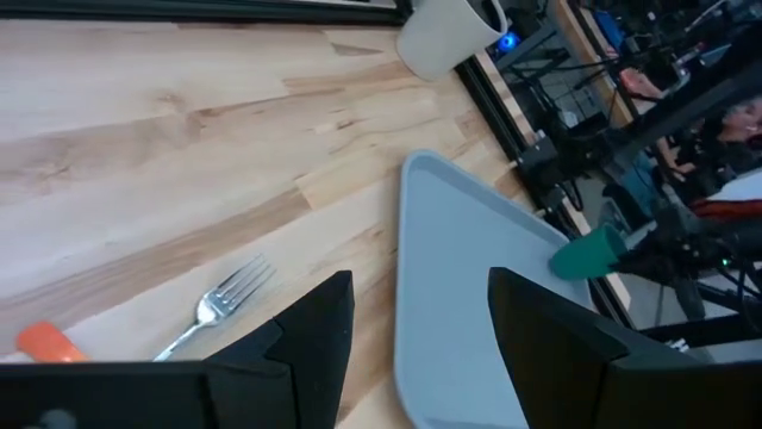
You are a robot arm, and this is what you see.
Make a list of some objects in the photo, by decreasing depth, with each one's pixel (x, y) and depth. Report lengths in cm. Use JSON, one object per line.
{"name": "white mug", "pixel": [439, 35], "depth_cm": 58.6}
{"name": "light blue tray", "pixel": [450, 371], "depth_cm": 43.7}
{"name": "silver fork", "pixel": [219, 303], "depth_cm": 30.7}
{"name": "orange plastic object", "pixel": [42, 341], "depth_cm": 23.2}

